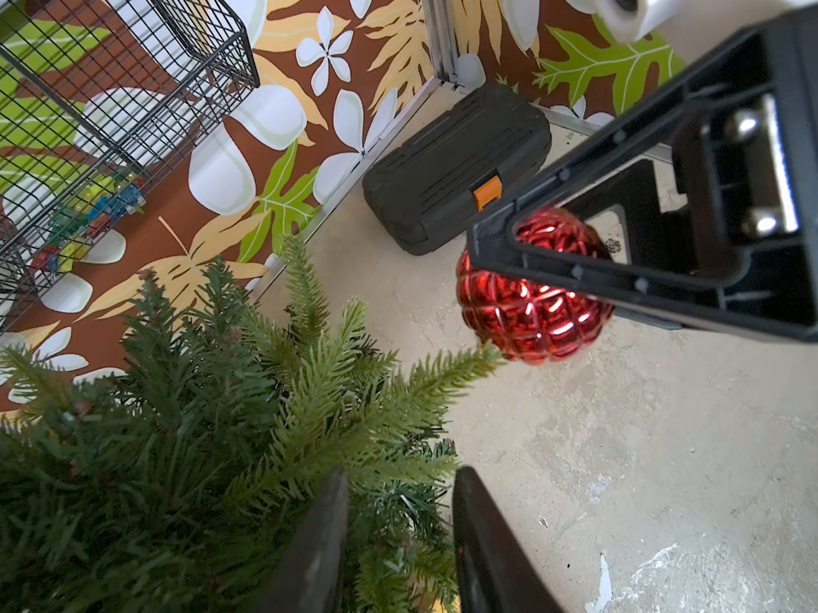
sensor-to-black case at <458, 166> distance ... 47.9 cm
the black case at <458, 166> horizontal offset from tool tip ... right by 7.7 cm
